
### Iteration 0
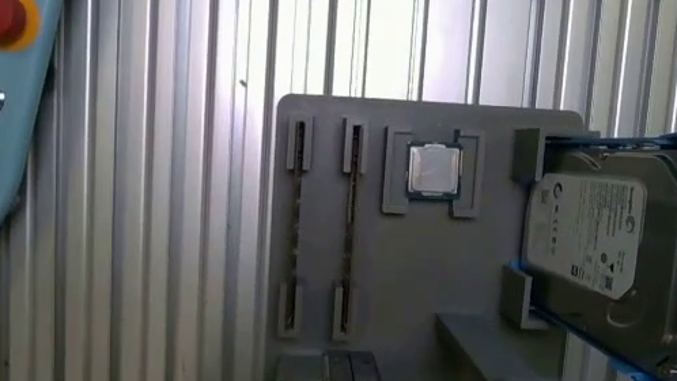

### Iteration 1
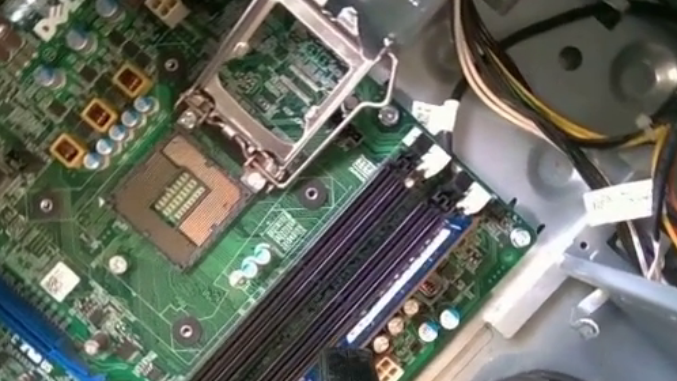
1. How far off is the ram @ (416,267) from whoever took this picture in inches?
7.5 in.
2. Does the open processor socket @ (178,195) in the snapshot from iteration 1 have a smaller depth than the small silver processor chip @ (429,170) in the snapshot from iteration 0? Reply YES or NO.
YES.
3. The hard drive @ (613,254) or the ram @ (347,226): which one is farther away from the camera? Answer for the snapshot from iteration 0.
The ram.
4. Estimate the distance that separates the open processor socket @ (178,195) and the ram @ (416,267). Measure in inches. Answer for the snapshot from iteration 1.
3.8 in.
